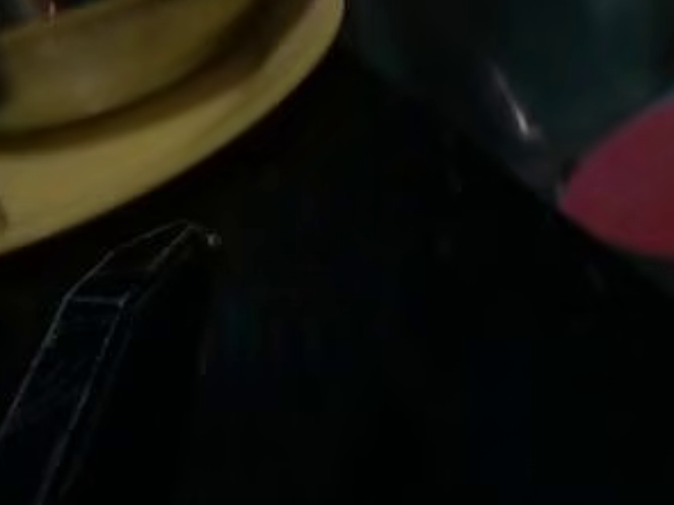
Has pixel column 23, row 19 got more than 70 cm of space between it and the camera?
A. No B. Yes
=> A
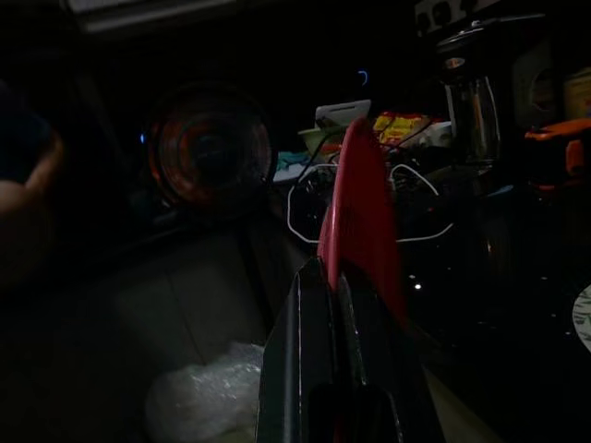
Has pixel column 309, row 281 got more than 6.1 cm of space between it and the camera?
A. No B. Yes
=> B
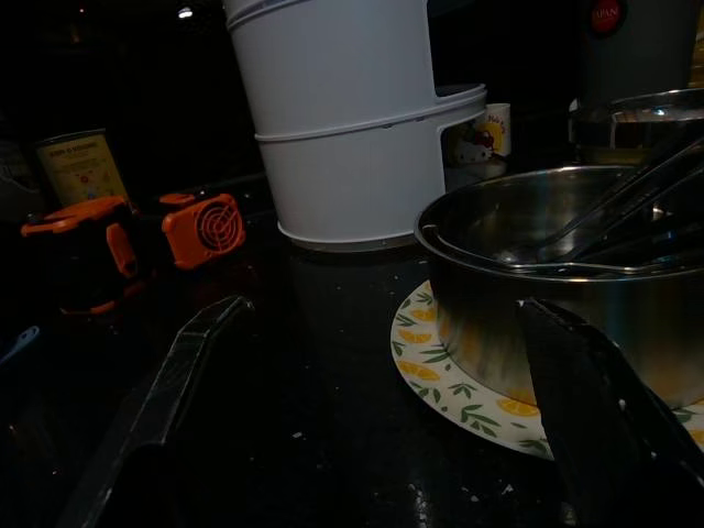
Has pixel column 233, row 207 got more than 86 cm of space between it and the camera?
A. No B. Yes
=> A
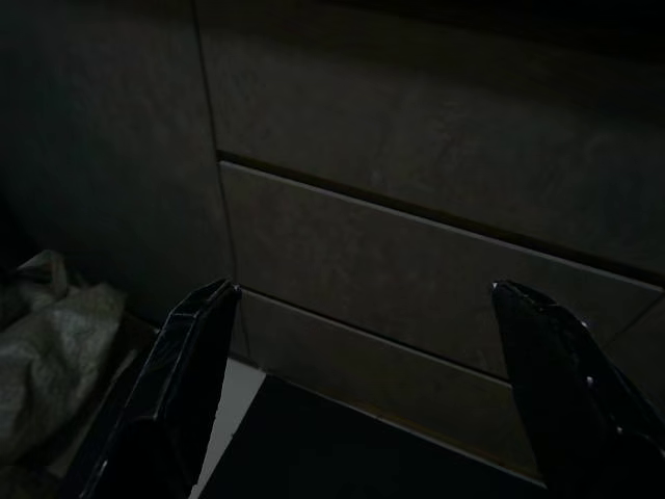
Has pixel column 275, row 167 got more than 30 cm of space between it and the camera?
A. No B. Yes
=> B
